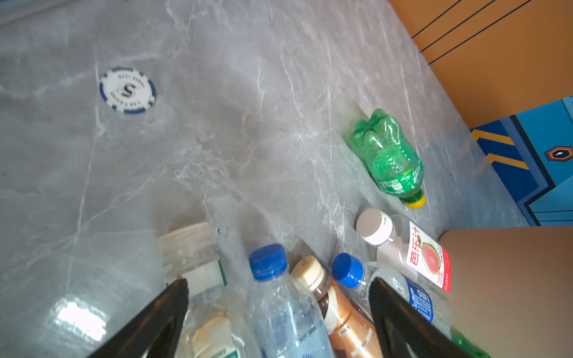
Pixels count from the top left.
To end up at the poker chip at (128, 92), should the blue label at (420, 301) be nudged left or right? Left
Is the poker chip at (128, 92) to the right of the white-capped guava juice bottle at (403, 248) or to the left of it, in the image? Left
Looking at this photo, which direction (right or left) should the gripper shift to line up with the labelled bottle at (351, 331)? Right
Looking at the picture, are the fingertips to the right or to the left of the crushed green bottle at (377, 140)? Left
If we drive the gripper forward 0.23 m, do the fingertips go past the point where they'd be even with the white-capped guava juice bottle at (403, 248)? Yes
